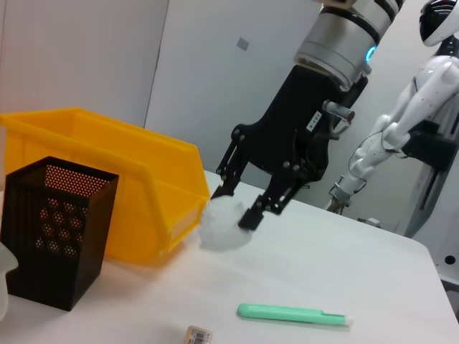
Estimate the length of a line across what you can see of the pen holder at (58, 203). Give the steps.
True span ~ 12.9 cm
Edges: (38, 301), (66, 161)
Apparent span = sqrt((66 - 38)**2 + (301 - 161)**2) = 143 px
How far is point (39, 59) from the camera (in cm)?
57.8
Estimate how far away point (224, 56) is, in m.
0.99
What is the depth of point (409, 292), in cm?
59.0
